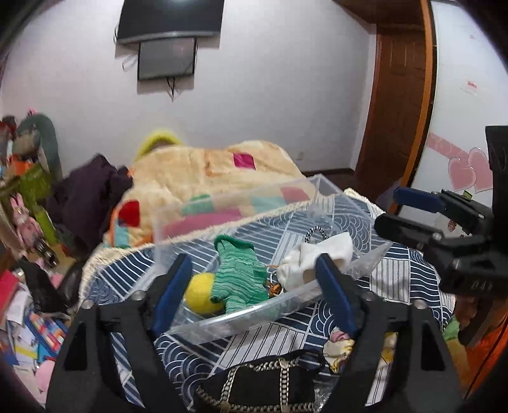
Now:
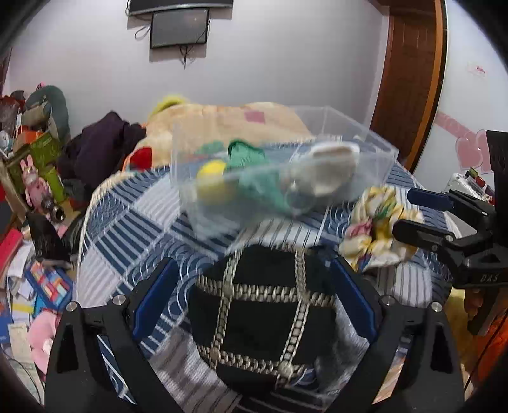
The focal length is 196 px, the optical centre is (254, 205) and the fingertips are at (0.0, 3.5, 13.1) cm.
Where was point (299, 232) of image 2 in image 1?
[286, 336]
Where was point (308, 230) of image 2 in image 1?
[294, 334]
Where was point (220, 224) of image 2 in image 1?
[212, 332]
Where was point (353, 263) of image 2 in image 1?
[335, 364]
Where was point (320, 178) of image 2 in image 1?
[308, 280]
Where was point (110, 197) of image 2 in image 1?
[102, 281]
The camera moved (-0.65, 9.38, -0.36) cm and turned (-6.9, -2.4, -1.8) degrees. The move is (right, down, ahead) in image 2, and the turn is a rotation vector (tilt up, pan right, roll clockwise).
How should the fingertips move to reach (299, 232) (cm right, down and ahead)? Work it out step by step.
Same point in image 1: (286, 336)
Lens distortion: too large to triangulate
Depth ≈ 19.8 cm
Right of the camera ≈ 4.7 cm
Down from the camera ≈ 2.8 cm
Offset = (right, down, depth) - fingertips = (4.7, 2.8, 19.8) - (0.0, 3.5, 13.1) = (4.7, -0.7, 6.7) cm
Between the fingers? no
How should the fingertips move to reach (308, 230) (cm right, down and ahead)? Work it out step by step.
Same point in image 1: (294, 334)
Lens distortion: too large to triangulate
Depth ≈ 19.9 cm
Right of the camera = (x - centre x) * depth / focal length = (308 - 254) * 19.9 / 196 = 5.5 cm
Down from the camera = (y - centre y) * depth / focal length = (230 - 205) * 19.9 / 196 = 2.5 cm
Offset = (right, down, depth) - fingertips = (5.5, 2.5, 19.9) - (0.0, 3.5, 13.1) = (5.5, -1.0, 6.8) cm
Between the fingers? no
